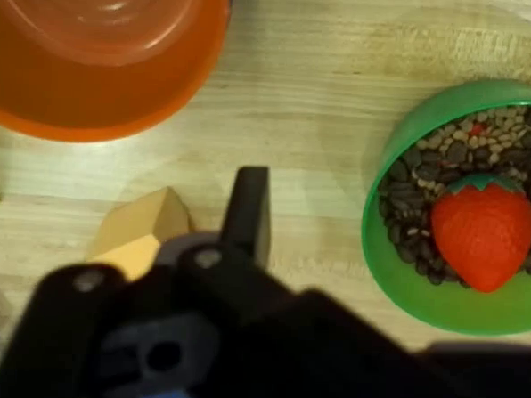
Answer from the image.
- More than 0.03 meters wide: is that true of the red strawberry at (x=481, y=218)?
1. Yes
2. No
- 1
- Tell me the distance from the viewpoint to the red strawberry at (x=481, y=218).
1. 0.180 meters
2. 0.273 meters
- 2
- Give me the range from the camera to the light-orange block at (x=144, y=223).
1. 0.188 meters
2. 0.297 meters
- 2
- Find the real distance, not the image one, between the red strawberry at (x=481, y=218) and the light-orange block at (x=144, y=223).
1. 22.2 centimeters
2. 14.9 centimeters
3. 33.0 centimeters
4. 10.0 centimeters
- 2
